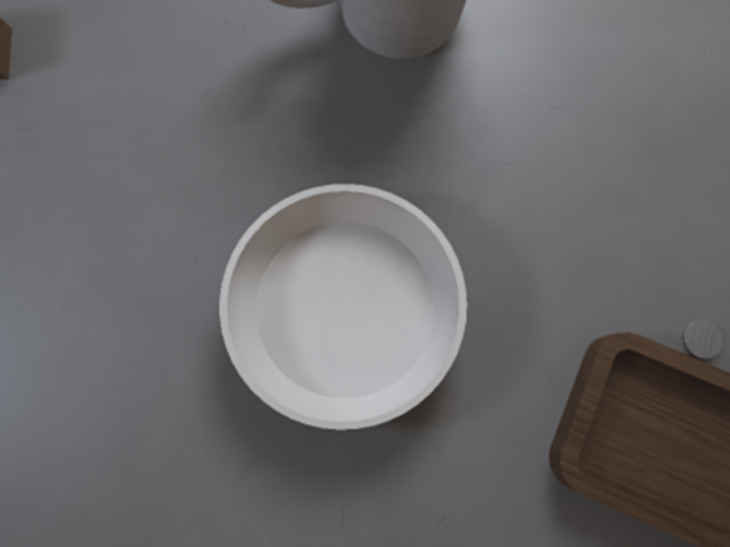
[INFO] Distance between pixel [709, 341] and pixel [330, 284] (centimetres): 19.7
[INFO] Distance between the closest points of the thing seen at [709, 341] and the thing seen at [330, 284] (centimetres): 11.9
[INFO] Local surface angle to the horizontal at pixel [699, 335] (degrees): 0
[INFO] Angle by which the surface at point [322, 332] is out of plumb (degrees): 90
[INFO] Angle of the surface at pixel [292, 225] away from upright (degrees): 32
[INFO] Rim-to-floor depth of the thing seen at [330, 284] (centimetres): 2.1
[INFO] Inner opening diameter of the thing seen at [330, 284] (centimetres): 11.1
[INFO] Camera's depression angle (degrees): 80
